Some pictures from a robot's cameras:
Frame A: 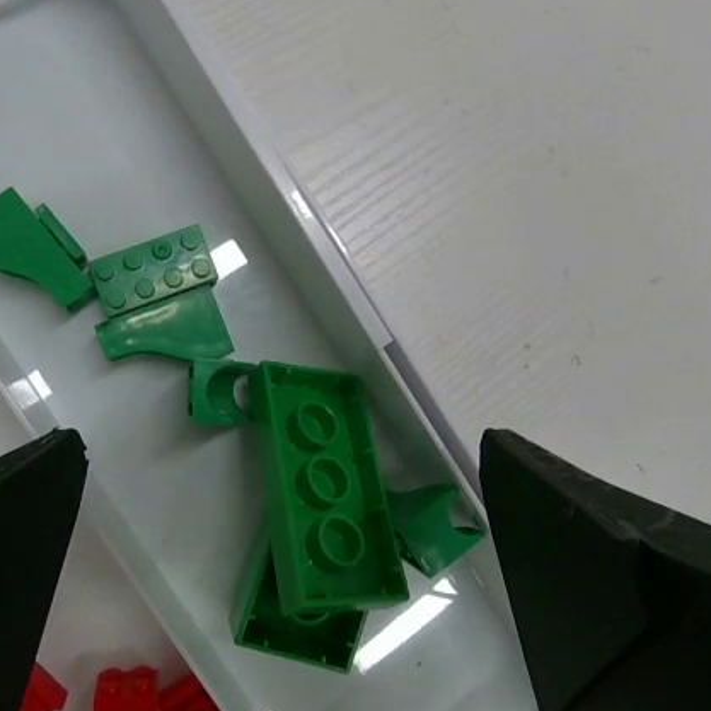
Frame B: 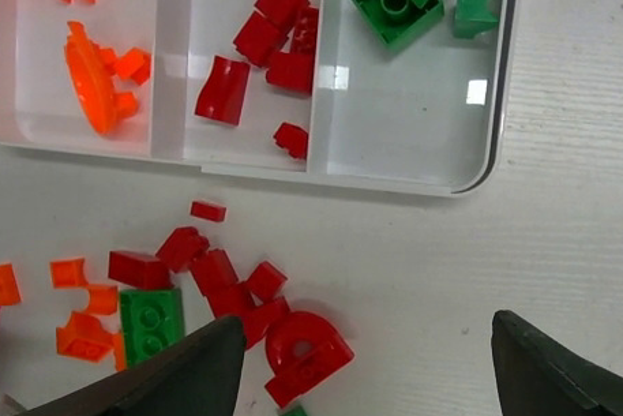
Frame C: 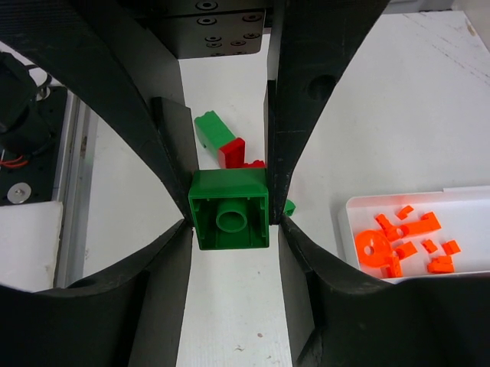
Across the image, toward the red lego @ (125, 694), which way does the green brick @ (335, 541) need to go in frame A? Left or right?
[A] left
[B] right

A

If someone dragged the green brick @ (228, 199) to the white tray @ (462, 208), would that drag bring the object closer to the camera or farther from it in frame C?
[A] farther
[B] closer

A

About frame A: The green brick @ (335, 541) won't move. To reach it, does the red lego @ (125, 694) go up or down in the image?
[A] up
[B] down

A

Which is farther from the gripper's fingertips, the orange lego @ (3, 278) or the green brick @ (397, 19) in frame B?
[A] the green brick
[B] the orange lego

B

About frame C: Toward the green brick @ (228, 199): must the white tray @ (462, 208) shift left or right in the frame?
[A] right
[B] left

B

